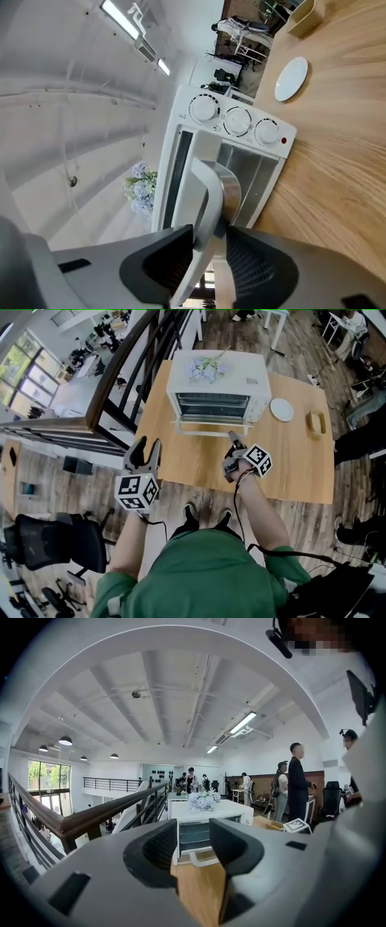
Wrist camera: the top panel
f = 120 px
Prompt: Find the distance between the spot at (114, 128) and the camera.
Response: The camera sees the spot at (114, 128) at a depth of 3.741 m.

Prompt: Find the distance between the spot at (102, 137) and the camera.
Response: The camera sees the spot at (102, 137) at a depth of 3.278 m.

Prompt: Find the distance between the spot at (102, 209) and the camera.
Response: The camera sees the spot at (102, 209) at a depth of 3.730 m.

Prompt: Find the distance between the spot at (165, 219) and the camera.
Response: The camera sees the spot at (165, 219) at a depth of 0.261 m.

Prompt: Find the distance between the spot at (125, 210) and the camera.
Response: The camera sees the spot at (125, 210) at a depth of 5.455 m.

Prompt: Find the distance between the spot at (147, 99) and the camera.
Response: The camera sees the spot at (147, 99) at a depth of 4.827 m.

